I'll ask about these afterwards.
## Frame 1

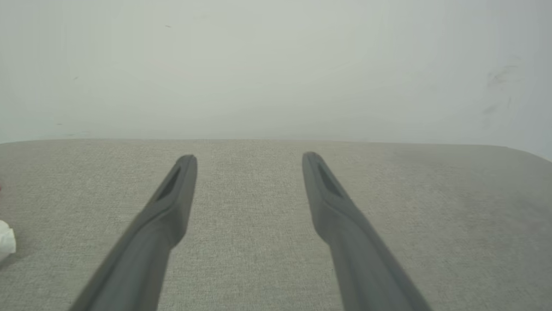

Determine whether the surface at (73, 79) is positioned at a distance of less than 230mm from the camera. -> no
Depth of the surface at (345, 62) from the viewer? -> approximately 622mm
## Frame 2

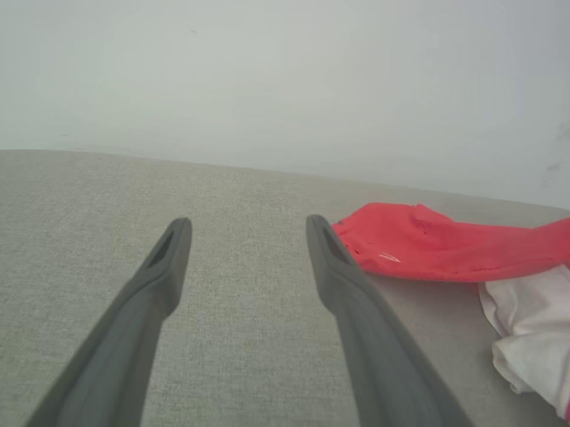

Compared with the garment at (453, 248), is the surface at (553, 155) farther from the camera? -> yes
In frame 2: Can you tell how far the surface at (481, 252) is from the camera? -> approximately 265mm
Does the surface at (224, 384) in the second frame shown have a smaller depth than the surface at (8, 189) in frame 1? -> yes
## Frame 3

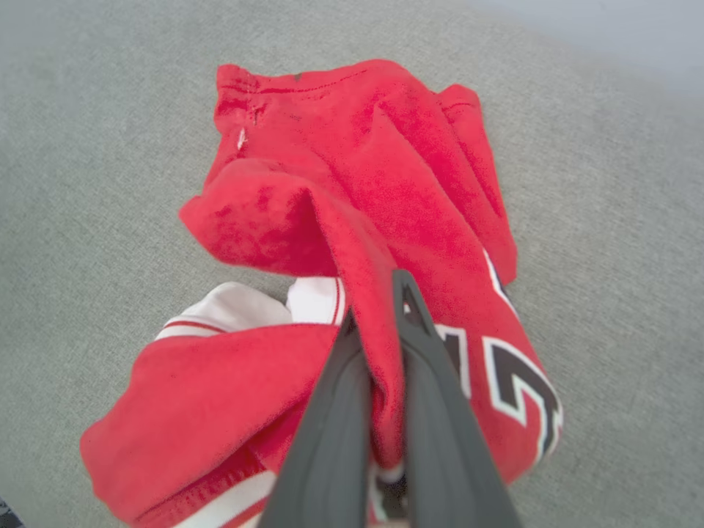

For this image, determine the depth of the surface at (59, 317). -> approximately 235mm
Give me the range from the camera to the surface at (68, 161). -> approximately 270mm
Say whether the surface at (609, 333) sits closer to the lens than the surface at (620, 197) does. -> yes
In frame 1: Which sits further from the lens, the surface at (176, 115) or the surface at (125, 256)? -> the surface at (176, 115)
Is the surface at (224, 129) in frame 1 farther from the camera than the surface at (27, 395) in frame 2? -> yes
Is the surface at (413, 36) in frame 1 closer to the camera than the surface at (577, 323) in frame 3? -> no
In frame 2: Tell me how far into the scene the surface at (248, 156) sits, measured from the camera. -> approximately 633mm
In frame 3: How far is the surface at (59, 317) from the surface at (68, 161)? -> approximately 116mm
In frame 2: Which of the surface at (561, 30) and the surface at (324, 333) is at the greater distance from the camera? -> the surface at (561, 30)
